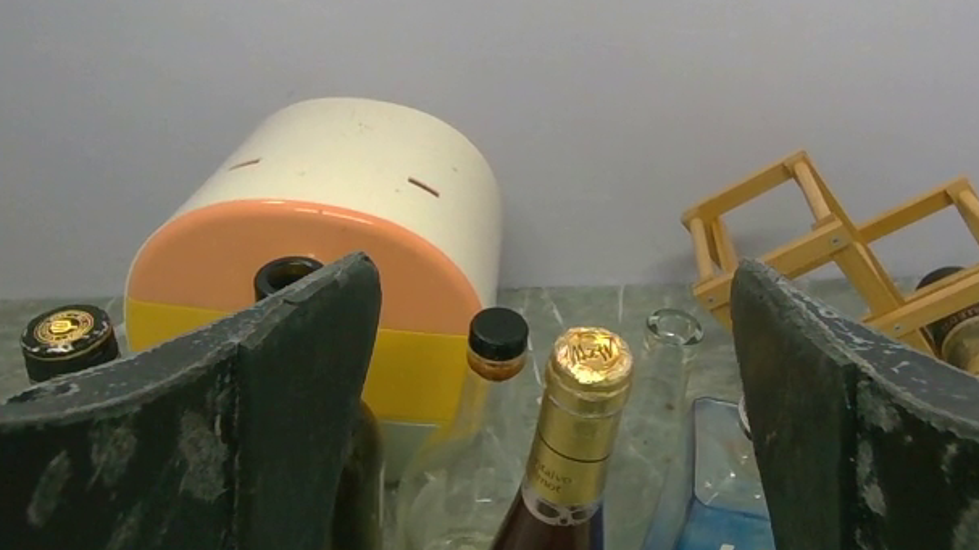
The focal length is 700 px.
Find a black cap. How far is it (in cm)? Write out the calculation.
Position in the image: (495, 325)
Endpoints: (470, 333), (528, 333)
Size in pixels = 528 − 470 = 58 px
True size ≈ 2.8 cm
Depth = focal length × true size / size in pixels = 700 × 2.8 / 58 = 33.8 cm
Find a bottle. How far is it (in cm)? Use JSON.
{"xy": [547, 539], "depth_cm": 25.6}
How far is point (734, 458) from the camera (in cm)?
26.2
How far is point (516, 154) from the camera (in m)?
0.684
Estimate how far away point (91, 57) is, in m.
0.552
